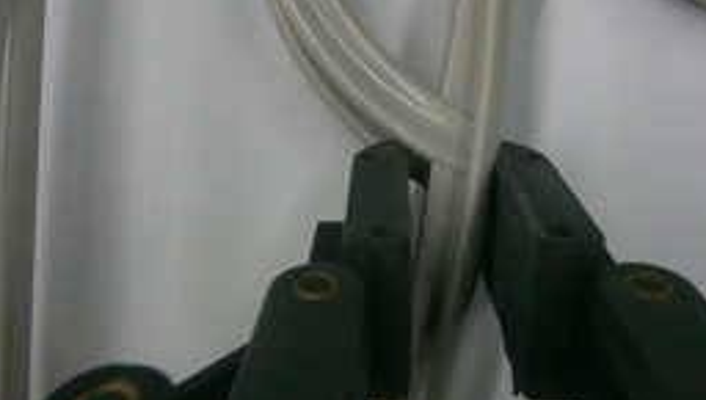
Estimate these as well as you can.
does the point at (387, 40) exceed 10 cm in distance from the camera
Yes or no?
Yes
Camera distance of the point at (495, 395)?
~9.8 cm
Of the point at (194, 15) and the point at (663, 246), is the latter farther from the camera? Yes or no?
No
